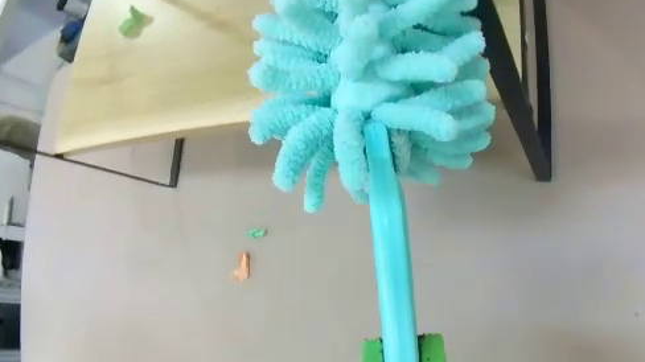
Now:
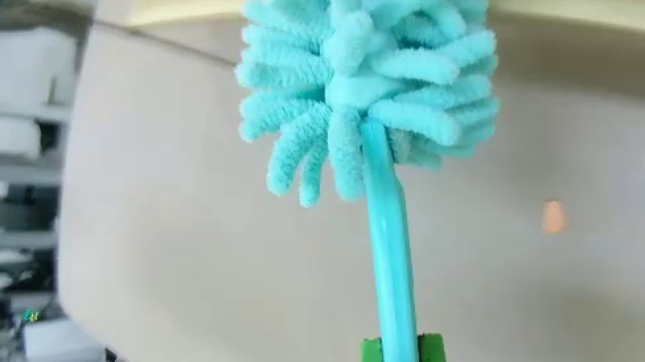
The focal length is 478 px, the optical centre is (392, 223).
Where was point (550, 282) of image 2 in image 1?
hidden
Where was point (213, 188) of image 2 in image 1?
[140, 285]
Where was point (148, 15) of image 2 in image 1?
[73, 143]
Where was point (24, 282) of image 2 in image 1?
out of view
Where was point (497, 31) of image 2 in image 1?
hidden
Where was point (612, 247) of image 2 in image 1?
[452, 290]
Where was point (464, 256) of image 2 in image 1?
[334, 317]
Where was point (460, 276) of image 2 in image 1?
[333, 334]
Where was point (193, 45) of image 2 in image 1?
[117, 165]
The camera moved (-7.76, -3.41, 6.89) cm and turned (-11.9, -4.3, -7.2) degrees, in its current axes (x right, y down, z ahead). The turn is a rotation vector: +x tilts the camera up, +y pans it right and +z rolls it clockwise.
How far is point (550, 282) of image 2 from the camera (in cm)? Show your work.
In image 1: hidden, so can't triangulate
Estimated depth ≈ 32.4 cm
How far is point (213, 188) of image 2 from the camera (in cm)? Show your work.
In image 1: (140, 285)
Lens distortion: too large to triangulate
Estimated depth ≈ 46.2 cm
